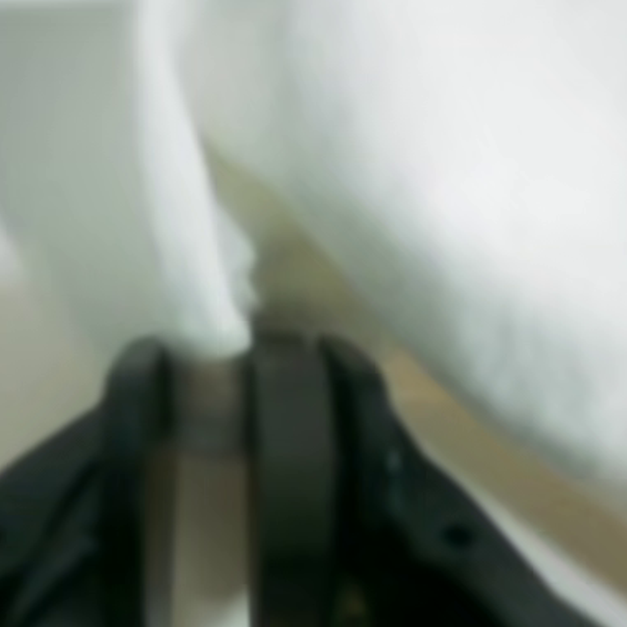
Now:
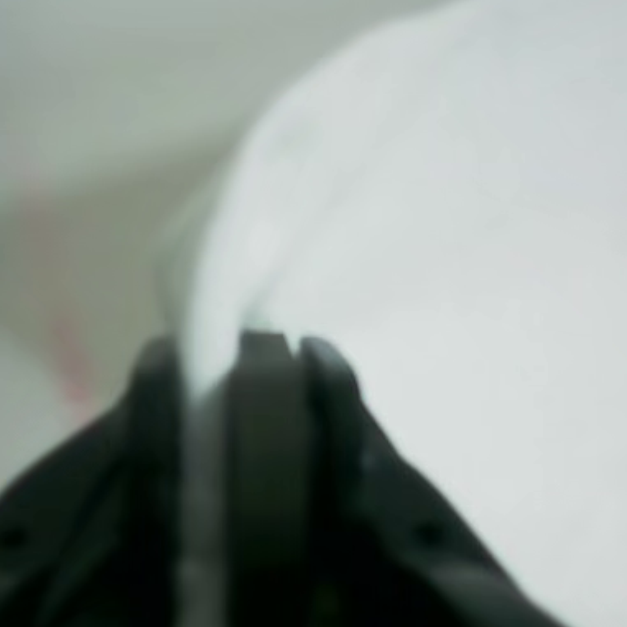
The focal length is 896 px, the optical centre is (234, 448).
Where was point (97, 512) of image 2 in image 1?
on the gripper
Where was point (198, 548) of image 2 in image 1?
moved
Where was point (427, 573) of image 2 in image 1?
on the gripper
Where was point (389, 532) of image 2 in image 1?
on the gripper
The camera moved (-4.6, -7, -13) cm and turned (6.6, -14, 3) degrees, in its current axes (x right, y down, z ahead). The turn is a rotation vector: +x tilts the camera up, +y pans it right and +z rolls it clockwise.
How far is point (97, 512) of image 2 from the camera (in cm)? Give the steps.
Match in image 1: it moves with the camera, so can't triangulate
Estimated depth ≈ 9.1 cm
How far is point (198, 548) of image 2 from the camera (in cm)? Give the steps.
Match in image 1: it moved, so can't triangulate
Estimated depth ≈ 9.8 cm
